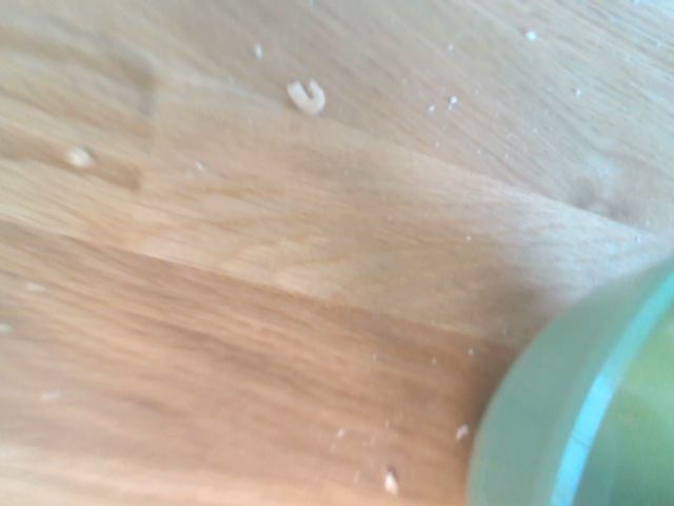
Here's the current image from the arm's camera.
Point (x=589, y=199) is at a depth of 209 millimeters.
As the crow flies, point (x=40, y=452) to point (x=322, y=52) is 122 millimeters.
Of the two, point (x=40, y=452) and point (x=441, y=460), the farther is point (x=441, y=460).
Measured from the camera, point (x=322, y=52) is 177 millimeters away.
